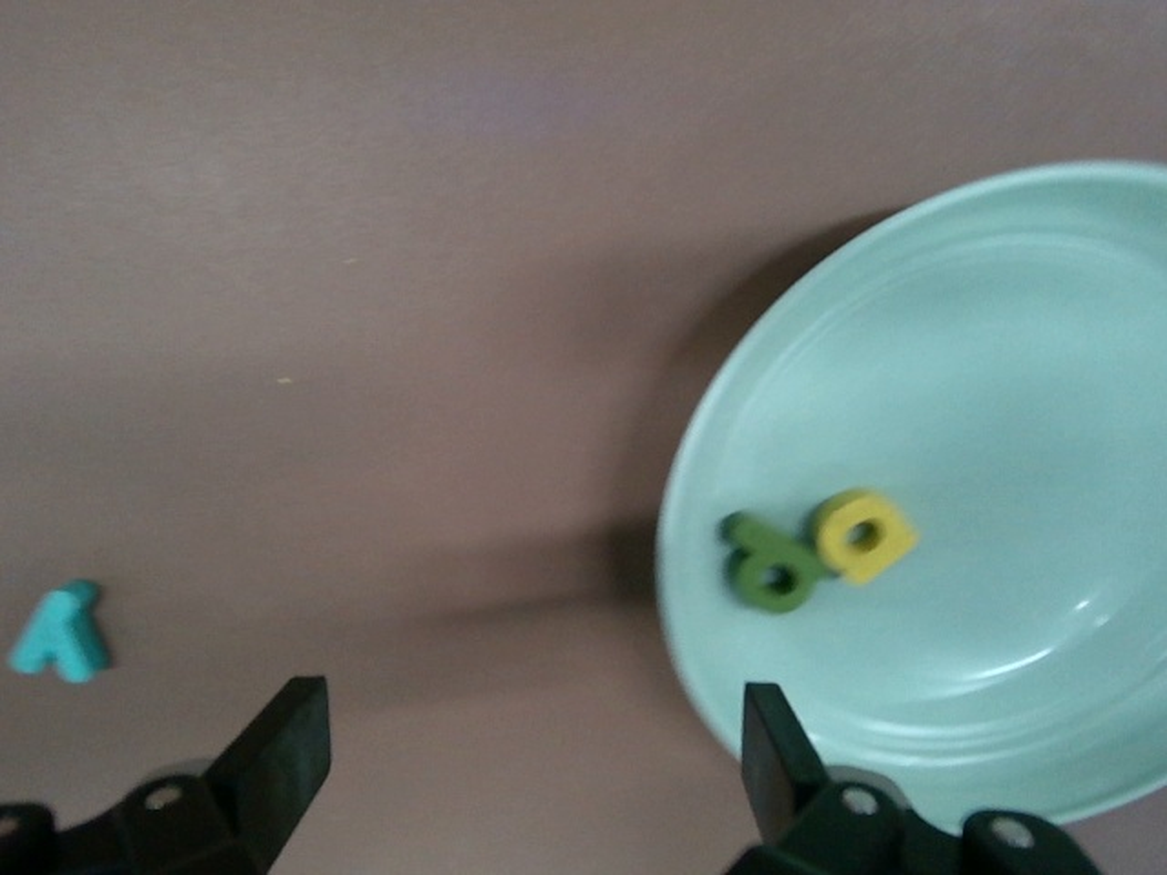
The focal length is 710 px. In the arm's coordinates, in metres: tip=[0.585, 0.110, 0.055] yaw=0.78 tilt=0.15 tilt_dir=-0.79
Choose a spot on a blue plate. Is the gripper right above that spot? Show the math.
Blue plate: at (967, 365)
Going straight down, the gripper lands at: (551, 579)
Gap right in the image ≈ 0.120 m
Gap up in the image ≈ 0.067 m
Image right, in the arm's axes = (cos(yaw), sin(yaw)) = (cos(0.78), sin(0.78)) = (0.711, 0.703)
Image up, in the arm's axes = (-sin(yaw), cos(yaw)) = (-0.703, 0.711)
Move = gap right · image right + gap up · image up = 0.120 · (0.711, 0.703) + 0.067 · (-0.703, 0.711) = (0.038, 0.132) m
New position = tip + move = (0.585, 0.110) + (0.038, 0.132) = (0.623, 0.242) m
Distance to move = √(0.038² + 0.132²) = 0.137 m
Lined up (within 0.02 m)? 0.137 ≥ 0.02, so no
